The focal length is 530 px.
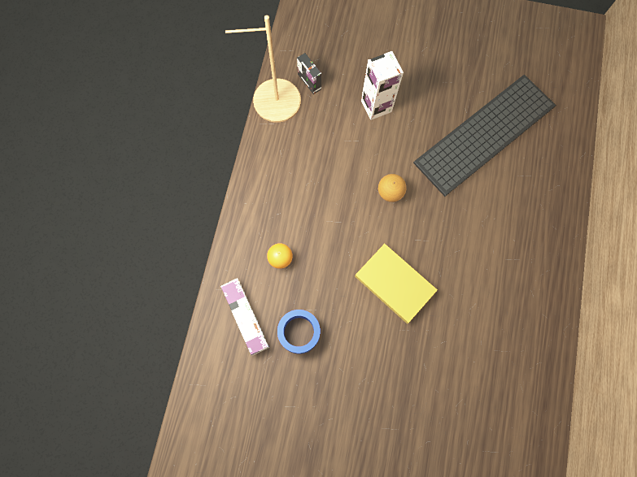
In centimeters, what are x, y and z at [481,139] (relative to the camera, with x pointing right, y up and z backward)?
(45.6, 27.8, -148.9)

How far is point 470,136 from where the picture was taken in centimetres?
149.4

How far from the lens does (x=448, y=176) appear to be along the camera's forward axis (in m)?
1.46

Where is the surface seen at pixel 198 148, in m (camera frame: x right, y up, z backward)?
(-0.514, 0.386, -2.266)

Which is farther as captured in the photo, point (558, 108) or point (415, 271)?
point (558, 108)

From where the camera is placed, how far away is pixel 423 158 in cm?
147.6

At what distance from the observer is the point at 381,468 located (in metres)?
1.28

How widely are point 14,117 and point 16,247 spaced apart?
588mm

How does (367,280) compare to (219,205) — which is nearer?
(367,280)

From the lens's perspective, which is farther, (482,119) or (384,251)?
(482,119)

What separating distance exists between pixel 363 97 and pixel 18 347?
1.62 meters

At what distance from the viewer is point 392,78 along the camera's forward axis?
133.5cm

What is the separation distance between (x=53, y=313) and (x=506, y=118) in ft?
5.87

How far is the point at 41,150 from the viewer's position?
225.6cm

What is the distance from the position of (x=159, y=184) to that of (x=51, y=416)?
98.1cm

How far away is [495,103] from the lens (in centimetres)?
151.8

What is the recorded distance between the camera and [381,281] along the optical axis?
1373 millimetres
